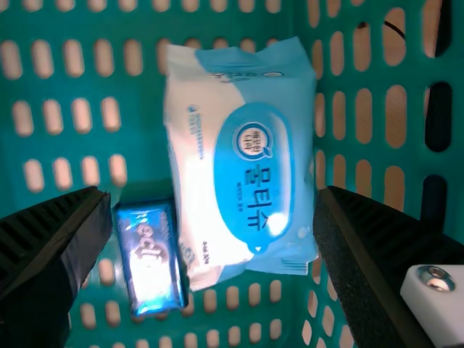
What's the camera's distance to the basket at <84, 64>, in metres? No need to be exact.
0.17 metres
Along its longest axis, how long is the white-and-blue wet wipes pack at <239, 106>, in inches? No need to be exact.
5 inches
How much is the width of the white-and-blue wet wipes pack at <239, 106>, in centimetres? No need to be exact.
8 centimetres
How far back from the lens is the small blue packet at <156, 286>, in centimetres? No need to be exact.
19 centimetres
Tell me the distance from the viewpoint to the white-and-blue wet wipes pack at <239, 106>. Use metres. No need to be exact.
0.15 metres
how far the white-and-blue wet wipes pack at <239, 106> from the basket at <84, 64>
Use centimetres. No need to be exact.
10 centimetres
